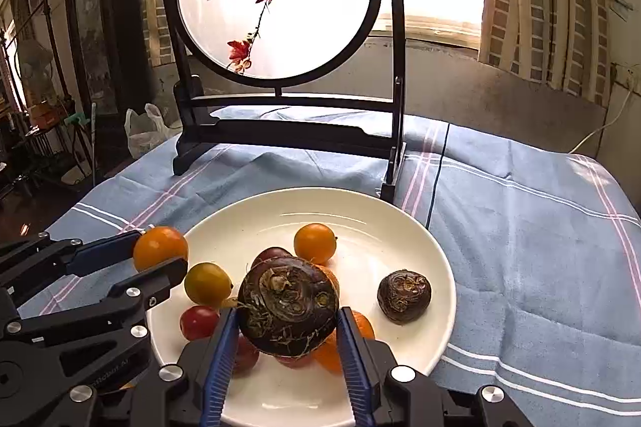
The physical width of the dark brown wrinkled fruit seen at <287, 299> comes out to 0.04 metres.
In this image, the depth of the red fruit seen at <248, 363> is roughly 0.20 metres.
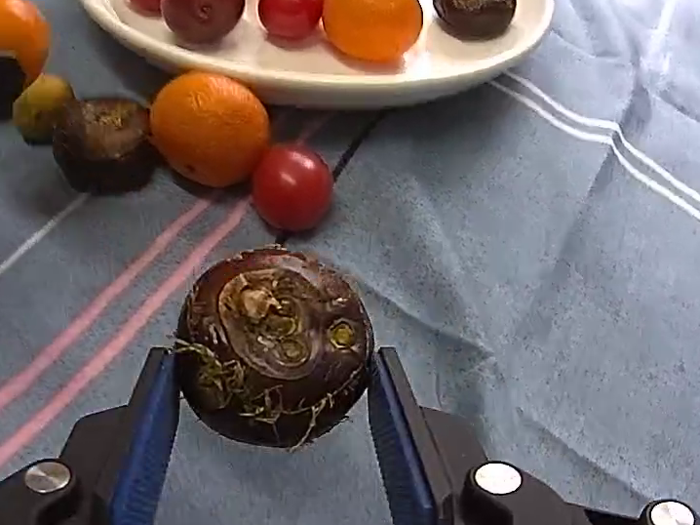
The physical width of the small round red tomato seen at <295, 184> comes out to 0.03 metres.
In this image, the depth of the dark brown wrinkled fruit seen at <273, 347> is roughly 0.11 metres.
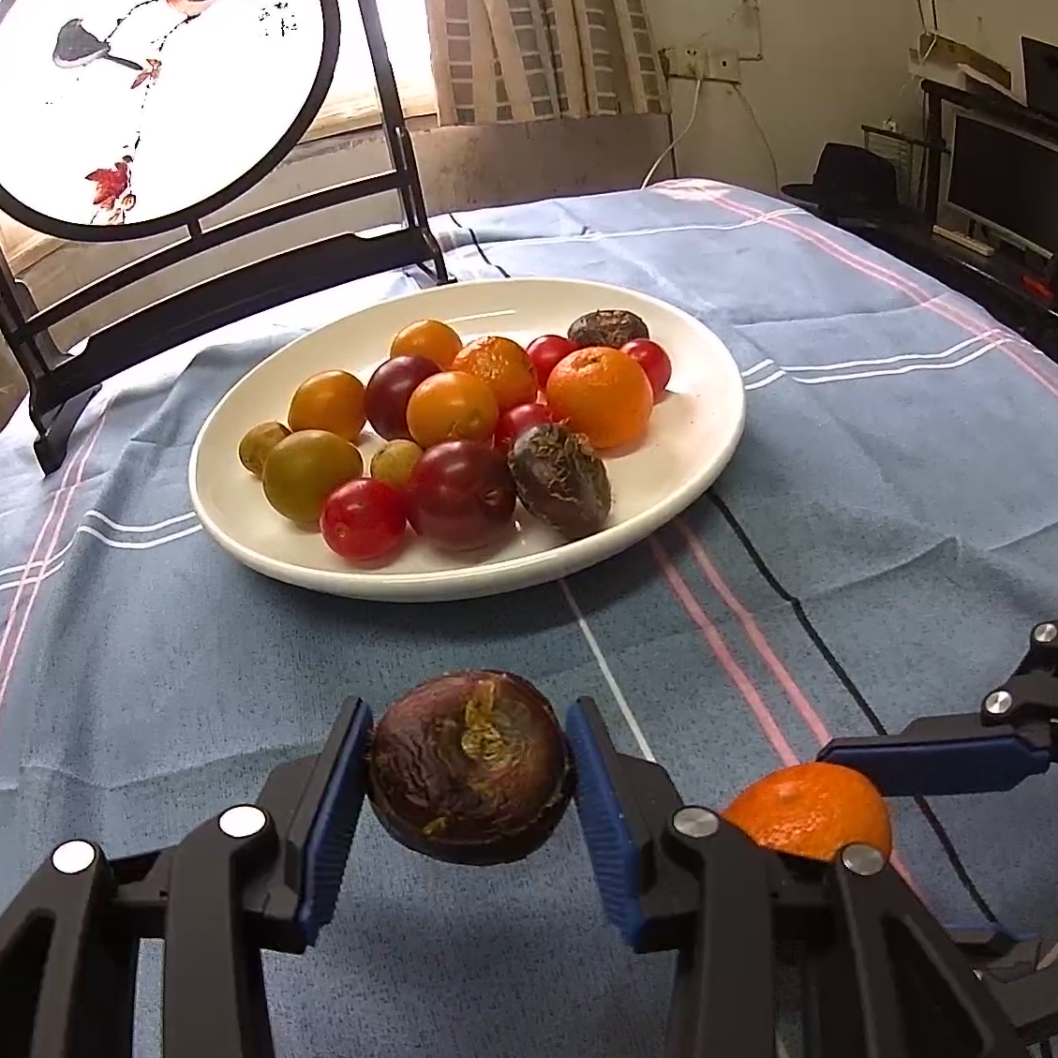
The physical width of the red tomato seen at <363, 519> comes out to 0.03 metres.
In this image, the depth of the red tomato seen at <363, 519> is roughly 0.20 metres.
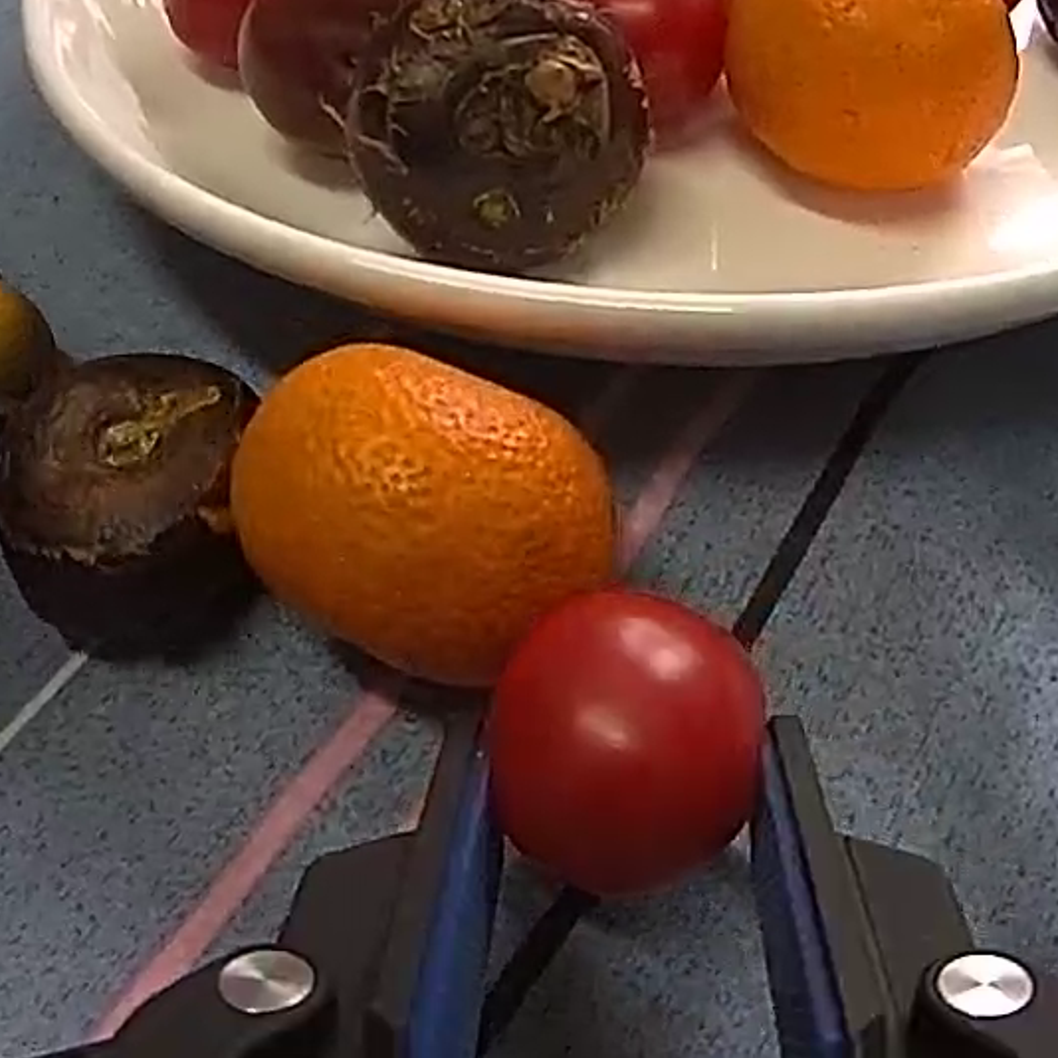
In this image, the depth of the dark brown wrinkled fruit seen at <494, 119> is roughly 0.16 metres.
